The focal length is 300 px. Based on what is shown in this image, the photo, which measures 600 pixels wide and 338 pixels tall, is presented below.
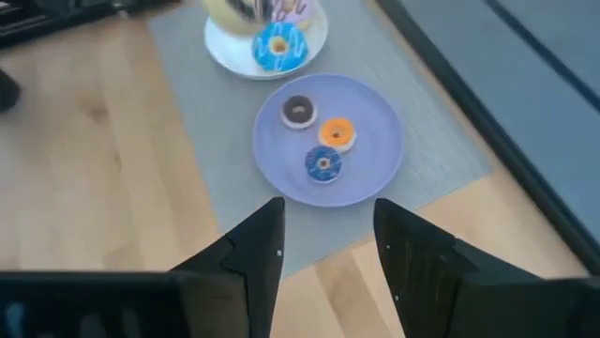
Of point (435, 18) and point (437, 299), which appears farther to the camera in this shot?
point (435, 18)

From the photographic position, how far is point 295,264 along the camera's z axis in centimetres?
36.4

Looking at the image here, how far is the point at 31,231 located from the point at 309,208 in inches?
14.02

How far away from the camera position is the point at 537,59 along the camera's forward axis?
5.359 ft

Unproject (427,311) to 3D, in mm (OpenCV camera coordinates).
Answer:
(30, 33, 72)

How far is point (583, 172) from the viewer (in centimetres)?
137.3

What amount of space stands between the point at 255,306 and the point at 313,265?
0.995ft

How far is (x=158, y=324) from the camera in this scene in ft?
0.123

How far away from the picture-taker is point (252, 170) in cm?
41.3

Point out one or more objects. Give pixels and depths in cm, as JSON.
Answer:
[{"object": "blue donut", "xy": [278, 43], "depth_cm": 45.1}]

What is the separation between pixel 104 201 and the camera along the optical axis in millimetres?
399

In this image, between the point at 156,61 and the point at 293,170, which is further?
the point at 156,61

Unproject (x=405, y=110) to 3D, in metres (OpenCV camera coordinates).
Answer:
(0.156, -0.087, 0.447)

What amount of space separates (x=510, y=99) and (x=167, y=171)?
1.719m

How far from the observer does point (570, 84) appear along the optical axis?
1565mm

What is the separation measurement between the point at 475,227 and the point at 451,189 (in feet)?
0.180

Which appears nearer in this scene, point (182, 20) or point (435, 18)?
point (182, 20)

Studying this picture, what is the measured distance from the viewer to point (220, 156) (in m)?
0.422
